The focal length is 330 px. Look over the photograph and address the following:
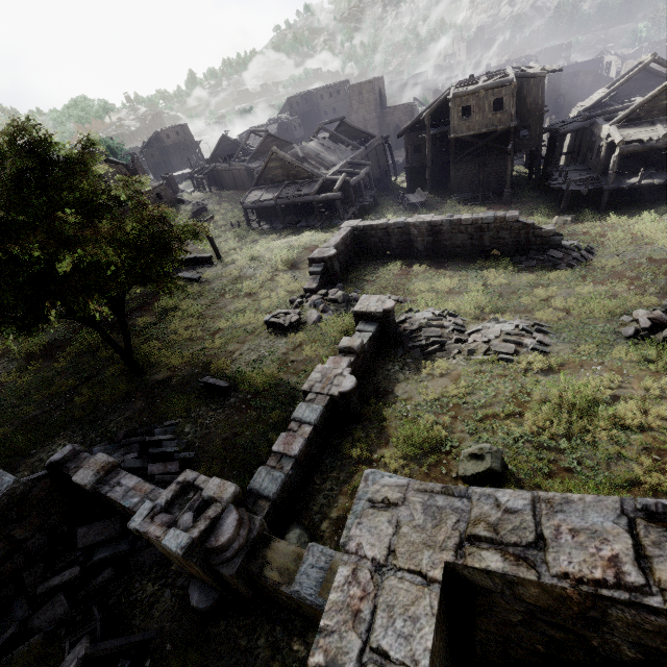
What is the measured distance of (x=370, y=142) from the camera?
123ft

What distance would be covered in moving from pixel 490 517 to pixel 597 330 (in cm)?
1290

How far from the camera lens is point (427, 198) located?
33.5m

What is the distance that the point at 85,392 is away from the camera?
14180 mm

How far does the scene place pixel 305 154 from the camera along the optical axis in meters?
32.7

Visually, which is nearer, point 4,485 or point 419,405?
point 4,485

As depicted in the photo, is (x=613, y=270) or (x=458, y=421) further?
(x=613, y=270)

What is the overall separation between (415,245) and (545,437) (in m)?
15.5

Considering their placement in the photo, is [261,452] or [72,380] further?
[72,380]

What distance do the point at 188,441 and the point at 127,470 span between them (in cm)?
206

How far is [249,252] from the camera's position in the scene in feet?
81.8

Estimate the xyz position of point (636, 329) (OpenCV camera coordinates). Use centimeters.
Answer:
(1016, -12, 1119)

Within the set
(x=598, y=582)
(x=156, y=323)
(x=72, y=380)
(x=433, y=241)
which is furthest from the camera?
(x=433, y=241)

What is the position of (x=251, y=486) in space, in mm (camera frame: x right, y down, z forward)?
(-2008, 3748, 8188)

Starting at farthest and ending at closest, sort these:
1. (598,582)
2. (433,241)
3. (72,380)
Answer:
1. (433,241)
2. (72,380)
3. (598,582)

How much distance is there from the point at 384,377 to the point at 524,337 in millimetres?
5450

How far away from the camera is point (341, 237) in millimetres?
21609

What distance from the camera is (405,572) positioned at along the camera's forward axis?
2.34 m

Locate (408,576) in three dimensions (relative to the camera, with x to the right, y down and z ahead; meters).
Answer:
(0.52, 1.69, 2.31)

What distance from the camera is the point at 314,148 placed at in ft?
111

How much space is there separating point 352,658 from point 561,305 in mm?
15395

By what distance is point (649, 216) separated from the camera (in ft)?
69.2

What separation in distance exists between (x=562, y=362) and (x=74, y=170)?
17.8 meters
